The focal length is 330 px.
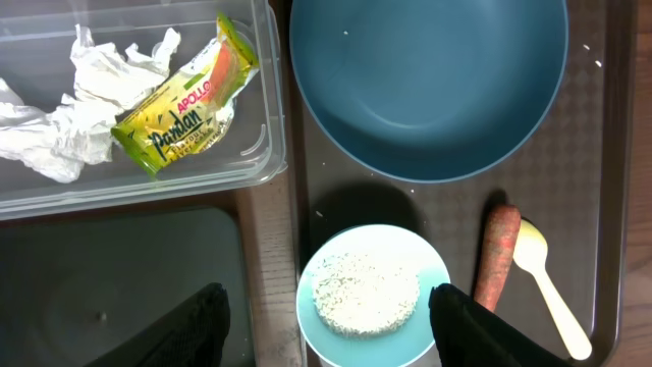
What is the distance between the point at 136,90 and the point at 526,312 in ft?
1.26

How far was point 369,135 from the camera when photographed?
27.6 cm

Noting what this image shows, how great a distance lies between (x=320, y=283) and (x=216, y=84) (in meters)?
0.18

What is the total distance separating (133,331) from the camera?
28.6 cm

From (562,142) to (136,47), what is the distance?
0.36 m

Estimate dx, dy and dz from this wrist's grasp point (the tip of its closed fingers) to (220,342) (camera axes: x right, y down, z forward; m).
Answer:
(-0.031, 0.012, 0.001)

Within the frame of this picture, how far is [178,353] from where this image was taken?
7.0cm

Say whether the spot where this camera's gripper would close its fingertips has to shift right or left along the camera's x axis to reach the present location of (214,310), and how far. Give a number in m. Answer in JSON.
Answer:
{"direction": "left", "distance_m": 0.030}

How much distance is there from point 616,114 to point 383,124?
0.714 feet

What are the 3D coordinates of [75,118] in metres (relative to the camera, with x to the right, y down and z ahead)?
(-0.174, -0.045, 0.225)

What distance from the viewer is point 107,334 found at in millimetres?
285

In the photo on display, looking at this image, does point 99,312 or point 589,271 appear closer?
point 99,312

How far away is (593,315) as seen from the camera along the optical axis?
320 mm

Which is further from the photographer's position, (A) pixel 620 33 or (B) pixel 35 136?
(A) pixel 620 33

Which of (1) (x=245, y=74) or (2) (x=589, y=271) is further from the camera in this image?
(2) (x=589, y=271)

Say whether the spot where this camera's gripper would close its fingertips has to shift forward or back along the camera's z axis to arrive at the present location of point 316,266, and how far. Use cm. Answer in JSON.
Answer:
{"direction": "forward", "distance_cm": 15.9}

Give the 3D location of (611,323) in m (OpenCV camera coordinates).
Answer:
(0.270, 0.133, 0.313)

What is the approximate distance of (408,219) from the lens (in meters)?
0.29

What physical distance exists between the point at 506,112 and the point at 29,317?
432mm

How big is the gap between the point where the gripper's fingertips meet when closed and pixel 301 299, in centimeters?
16.4

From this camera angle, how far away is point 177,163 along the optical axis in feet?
0.86

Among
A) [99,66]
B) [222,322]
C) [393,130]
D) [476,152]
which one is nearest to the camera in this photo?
[222,322]

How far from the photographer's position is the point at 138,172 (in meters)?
0.26

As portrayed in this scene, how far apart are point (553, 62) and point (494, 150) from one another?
7.6cm

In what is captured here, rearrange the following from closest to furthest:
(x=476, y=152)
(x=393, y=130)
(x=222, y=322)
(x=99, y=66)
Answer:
(x=222, y=322) < (x=99, y=66) < (x=476, y=152) < (x=393, y=130)

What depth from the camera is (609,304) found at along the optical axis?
0.31 metres

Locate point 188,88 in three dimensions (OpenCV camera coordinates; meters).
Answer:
(-0.107, -0.074, 0.254)
